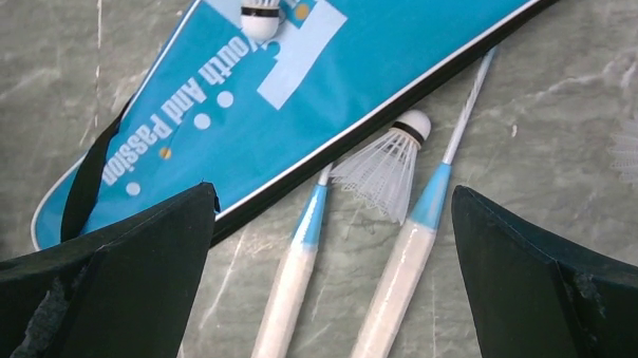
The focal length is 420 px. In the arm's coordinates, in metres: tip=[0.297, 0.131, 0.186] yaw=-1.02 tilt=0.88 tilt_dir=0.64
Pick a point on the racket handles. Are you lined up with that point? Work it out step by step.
Racket handles: pixel (280, 304)
Going straight down, the gripper lands at: (360, 170)
Gap right in the picture: about -0.062 m
Gap up in the picture: about -0.103 m
Picture right, in the arm's axes = (cos(yaw), sin(yaw)) = (cos(-1.02), sin(-1.02)) = (0.523, -0.852)
Picture up, in the arm's axes = (-sin(yaw), cos(yaw)) = (0.852, 0.523)
Move = gap right * picture right + gap up * picture up = -0.062 * (0.523, -0.852) + (-0.103) * (0.852, 0.523) = (-0.120, -0.001) m
Target = tip + move = (0.297, 0.131) + (-0.120, -0.001) = (0.177, 0.130) m
Length of the move = sqrt((-0.120)^2 + (-0.001)^2) = 0.120 m
Lined up (within 0.02 m)? 0.120 >= 0.02, so no
